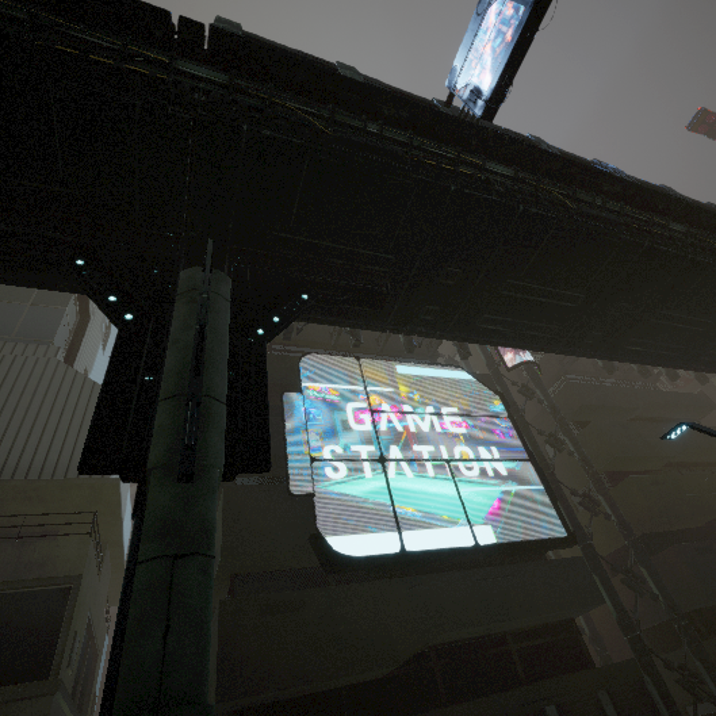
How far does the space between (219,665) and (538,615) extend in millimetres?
9039

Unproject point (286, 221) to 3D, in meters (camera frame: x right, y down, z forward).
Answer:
(-1.43, -2.79, 8.79)

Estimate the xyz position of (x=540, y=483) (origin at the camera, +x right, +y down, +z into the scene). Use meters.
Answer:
(7.03, 4.78, 16.33)

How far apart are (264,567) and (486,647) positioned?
23.5 feet

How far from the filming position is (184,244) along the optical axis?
8.58 m

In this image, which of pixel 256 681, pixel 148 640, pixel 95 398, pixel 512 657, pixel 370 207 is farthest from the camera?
pixel 95 398

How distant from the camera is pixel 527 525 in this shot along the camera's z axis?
48.6ft

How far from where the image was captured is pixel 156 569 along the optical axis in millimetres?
4004

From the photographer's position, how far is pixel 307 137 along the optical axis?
25.6 feet

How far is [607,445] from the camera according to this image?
19857 millimetres

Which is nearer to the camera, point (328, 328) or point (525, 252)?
point (525, 252)

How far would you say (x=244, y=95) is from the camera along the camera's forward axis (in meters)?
7.36

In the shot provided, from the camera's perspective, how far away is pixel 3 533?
55.6 feet

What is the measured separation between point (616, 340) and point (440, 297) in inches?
276

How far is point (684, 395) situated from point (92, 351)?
35.3m

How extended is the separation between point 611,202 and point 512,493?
10274 mm

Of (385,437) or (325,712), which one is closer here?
(325,712)

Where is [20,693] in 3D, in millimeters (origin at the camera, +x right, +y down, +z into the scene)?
(-8637, 8617, 12000)

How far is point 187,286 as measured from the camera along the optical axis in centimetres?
668

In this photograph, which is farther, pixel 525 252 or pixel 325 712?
pixel 325 712

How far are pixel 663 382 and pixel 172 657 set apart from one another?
42.0 m

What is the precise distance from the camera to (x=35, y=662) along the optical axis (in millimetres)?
12728

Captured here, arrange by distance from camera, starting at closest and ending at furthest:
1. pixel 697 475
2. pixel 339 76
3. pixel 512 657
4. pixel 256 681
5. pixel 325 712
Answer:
pixel 339 76
pixel 256 681
pixel 325 712
pixel 512 657
pixel 697 475
